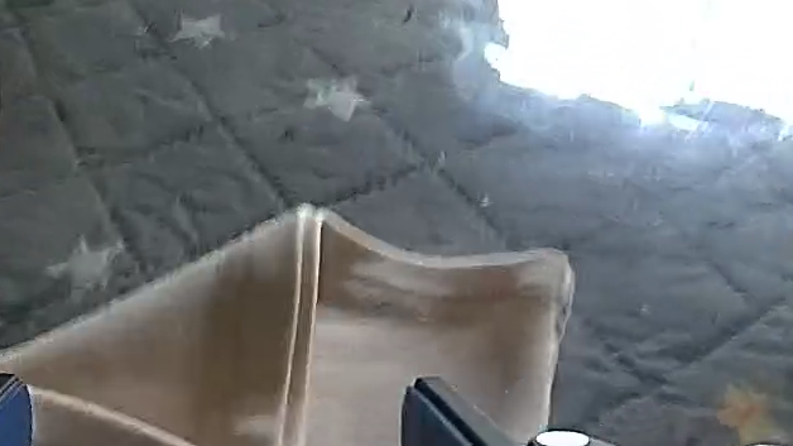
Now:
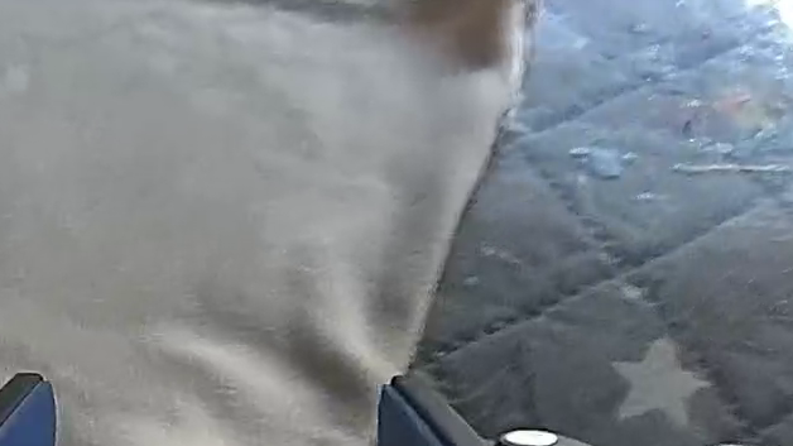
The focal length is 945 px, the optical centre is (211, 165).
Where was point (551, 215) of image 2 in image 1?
out of view
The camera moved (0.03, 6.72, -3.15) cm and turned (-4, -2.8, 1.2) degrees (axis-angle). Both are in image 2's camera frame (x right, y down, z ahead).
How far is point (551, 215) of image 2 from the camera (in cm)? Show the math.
Match in image 1: out of view, so can't triangulate
Estimated depth ≈ 23.1 cm
